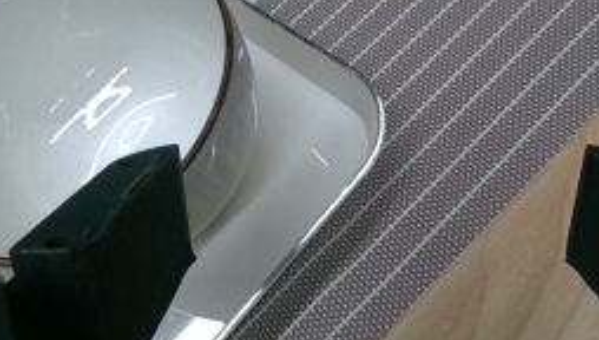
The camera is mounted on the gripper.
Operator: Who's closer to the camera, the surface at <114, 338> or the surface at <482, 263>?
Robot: The surface at <114, 338>
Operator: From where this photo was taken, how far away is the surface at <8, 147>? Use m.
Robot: 0.198 m
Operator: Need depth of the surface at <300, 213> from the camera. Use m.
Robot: 0.202 m
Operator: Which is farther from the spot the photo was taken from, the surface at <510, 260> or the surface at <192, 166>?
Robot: The surface at <510, 260>
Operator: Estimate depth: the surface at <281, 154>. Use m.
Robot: 0.215 m
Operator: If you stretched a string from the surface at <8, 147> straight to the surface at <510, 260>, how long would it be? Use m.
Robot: 0.186 m
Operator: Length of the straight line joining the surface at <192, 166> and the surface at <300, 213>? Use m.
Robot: 0.065 m
